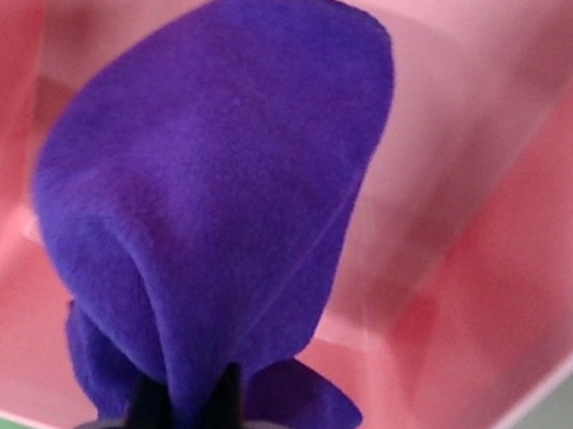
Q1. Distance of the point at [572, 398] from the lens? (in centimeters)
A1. Somewhere near 38.2cm.

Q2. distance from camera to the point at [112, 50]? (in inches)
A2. I'd say 10.1in.

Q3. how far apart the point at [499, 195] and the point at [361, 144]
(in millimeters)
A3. They're about 109mm apart.

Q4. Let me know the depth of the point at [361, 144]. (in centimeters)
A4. 20.2cm or so.

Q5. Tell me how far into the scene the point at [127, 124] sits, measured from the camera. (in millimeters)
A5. Roughly 187mm.

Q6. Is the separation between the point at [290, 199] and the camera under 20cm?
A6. Yes

